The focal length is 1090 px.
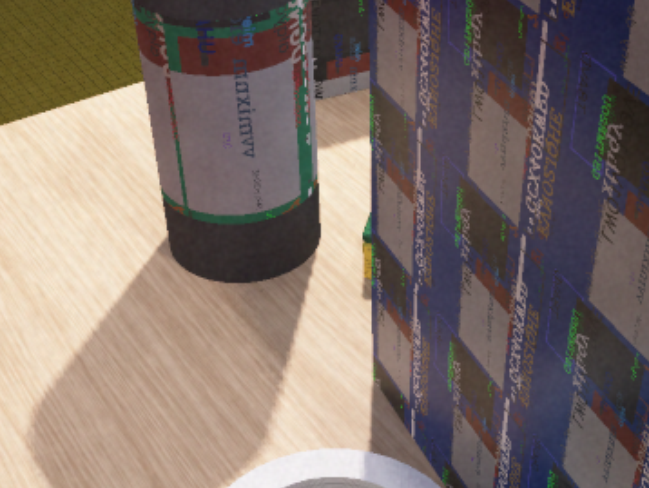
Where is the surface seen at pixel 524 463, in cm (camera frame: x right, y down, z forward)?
(7.3, 8.0, 39.4)

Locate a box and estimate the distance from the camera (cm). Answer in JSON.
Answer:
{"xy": [622, 182], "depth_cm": 29.0}

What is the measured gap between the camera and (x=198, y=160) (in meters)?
0.555

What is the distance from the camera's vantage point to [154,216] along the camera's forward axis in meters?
0.653

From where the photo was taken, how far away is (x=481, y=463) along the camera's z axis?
1.419 feet

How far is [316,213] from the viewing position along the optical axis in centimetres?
61.1

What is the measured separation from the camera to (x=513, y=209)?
351 mm

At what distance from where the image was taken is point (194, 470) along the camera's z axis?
492 millimetres

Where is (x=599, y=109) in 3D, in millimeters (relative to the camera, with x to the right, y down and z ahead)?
(73, -36, 291)

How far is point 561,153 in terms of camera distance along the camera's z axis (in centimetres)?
31.5

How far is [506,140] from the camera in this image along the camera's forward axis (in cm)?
34.4
